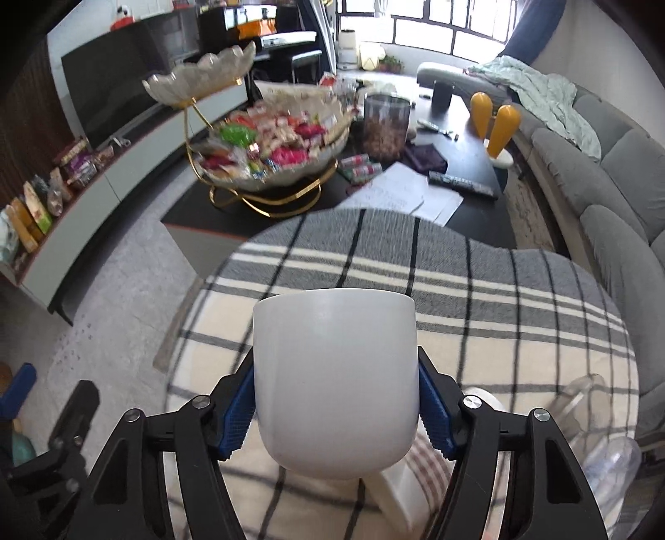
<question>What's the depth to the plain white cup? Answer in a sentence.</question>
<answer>The camera is separated from the plain white cup by 7.5 centimetres.</answer>
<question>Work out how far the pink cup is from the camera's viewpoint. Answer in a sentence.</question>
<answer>No pink cup in view, so I can't say.</answer>
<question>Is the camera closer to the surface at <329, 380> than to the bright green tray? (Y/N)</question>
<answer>There isn't a bright green tray in this view.</answer>
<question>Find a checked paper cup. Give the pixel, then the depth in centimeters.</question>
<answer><416, 478>, 9.5 centimetres</answer>
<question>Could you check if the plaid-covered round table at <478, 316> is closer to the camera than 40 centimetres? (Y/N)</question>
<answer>Y</answer>
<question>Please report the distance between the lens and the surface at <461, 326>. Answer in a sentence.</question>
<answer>The surface at <461, 326> lies at roughly 20.7 centimetres from the camera.</answer>
